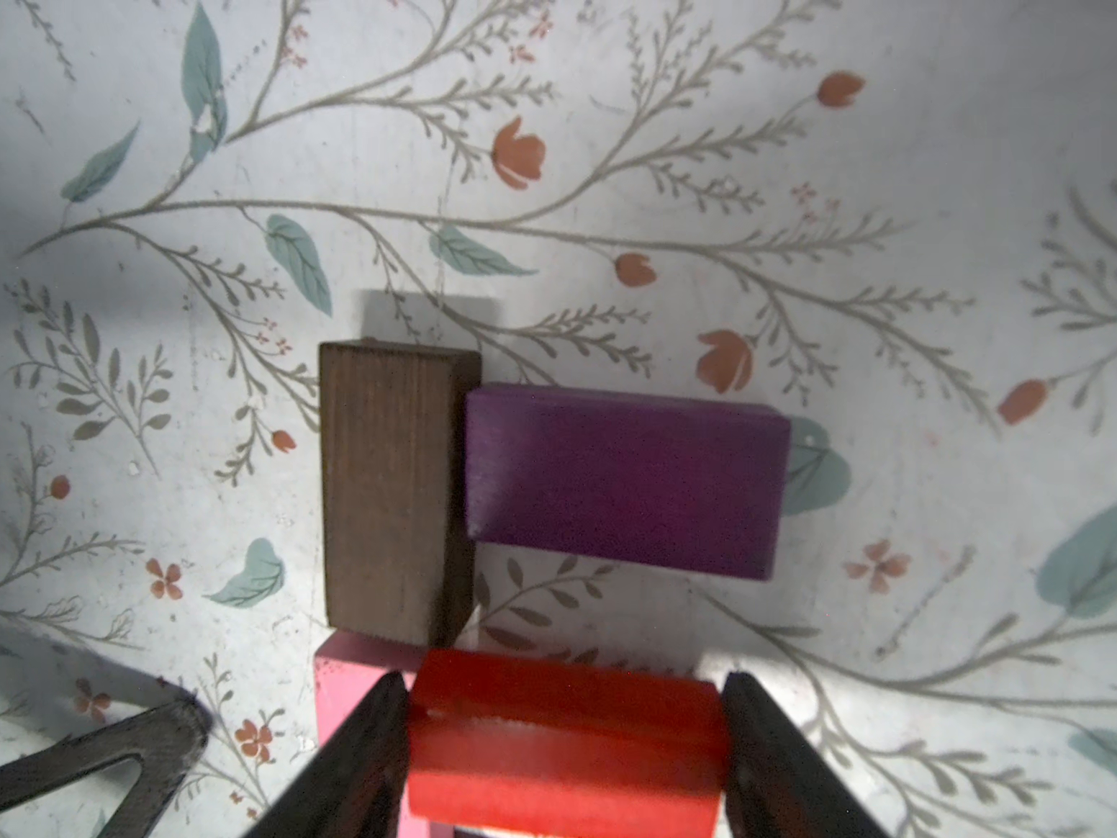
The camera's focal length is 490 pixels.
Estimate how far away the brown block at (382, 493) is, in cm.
10.4
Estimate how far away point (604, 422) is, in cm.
8.8
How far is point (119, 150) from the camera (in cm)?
11.3
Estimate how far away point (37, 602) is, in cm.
14.5
